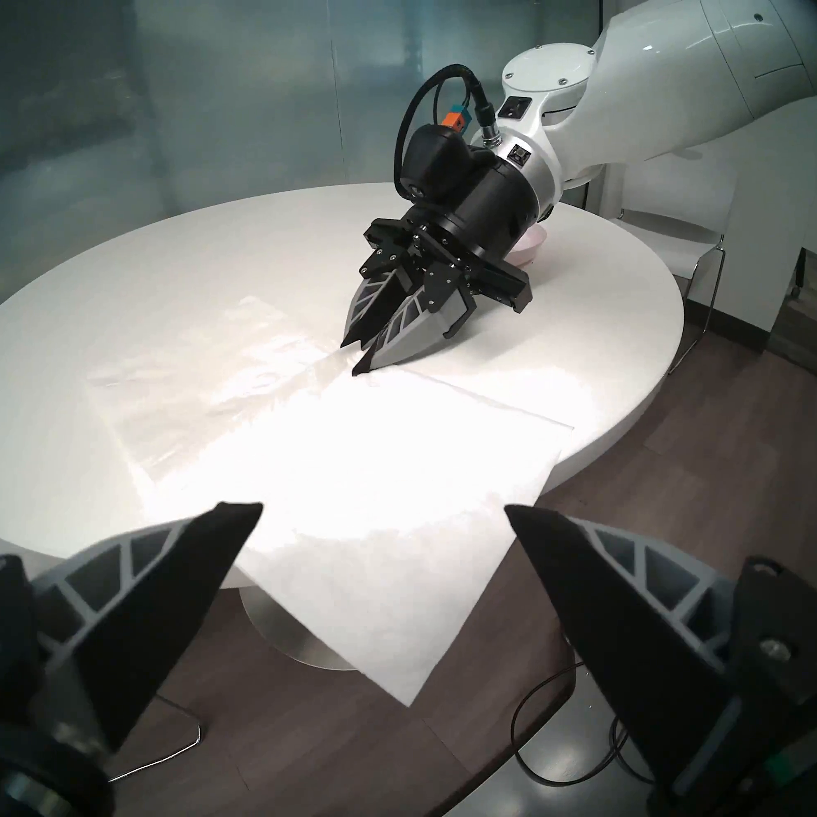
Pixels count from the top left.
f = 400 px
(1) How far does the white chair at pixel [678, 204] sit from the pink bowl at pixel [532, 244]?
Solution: 150.4 centimetres.
